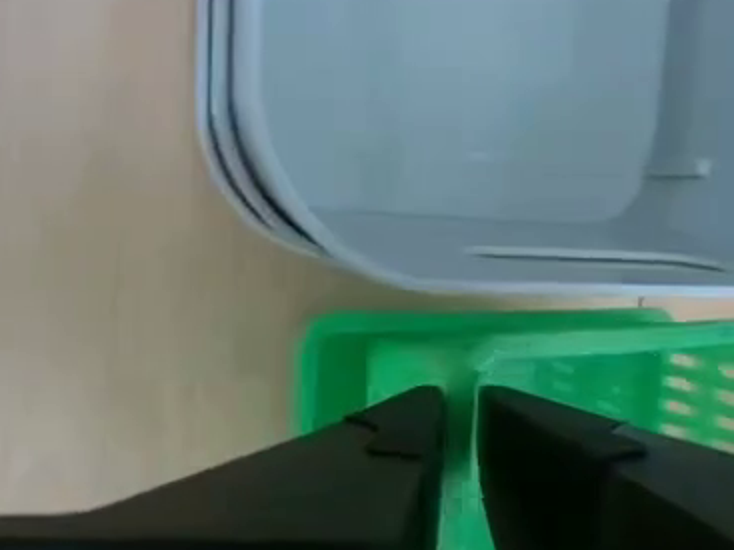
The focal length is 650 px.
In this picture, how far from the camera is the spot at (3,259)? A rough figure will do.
approx. 17 cm
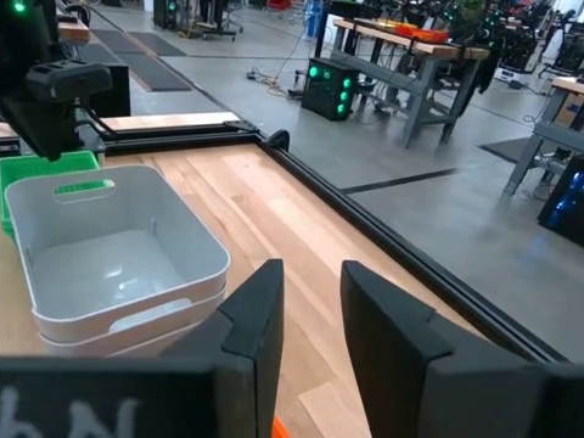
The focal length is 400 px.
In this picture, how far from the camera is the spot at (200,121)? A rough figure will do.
approx. 91 cm
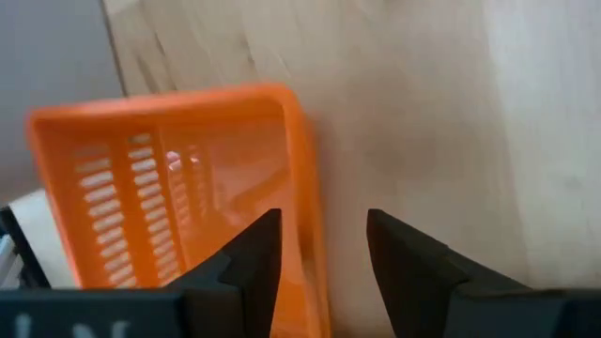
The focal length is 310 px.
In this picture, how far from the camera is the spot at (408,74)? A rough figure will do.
approx. 12 cm
